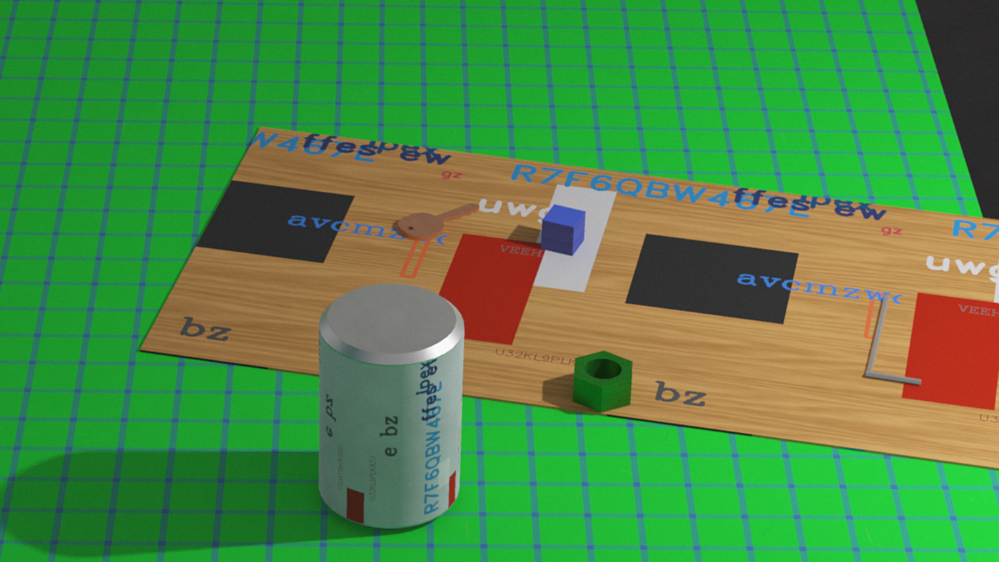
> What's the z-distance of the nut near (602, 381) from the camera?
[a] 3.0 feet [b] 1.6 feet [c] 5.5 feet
c
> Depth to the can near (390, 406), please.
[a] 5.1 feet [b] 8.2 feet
a
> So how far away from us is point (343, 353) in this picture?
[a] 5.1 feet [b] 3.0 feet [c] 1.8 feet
a
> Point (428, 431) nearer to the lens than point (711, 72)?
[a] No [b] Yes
b
